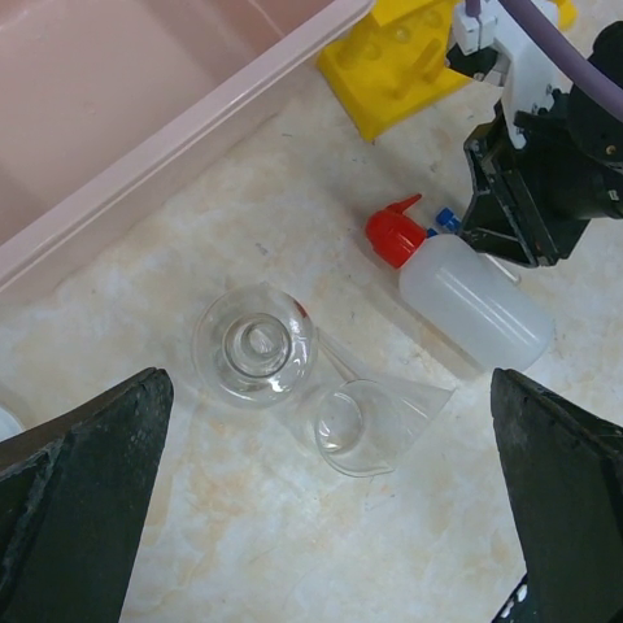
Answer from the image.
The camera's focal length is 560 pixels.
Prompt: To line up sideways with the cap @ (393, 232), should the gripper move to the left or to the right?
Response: right

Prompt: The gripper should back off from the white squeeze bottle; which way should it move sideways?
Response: left

